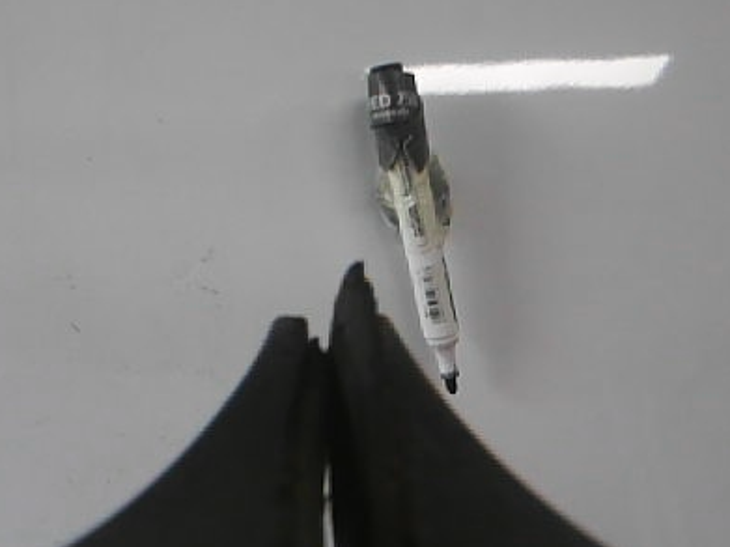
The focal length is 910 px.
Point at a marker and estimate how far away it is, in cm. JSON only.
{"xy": [411, 168], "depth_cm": 35.0}
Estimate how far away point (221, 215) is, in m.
0.387
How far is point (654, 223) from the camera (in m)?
0.388
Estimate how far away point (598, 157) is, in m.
0.385
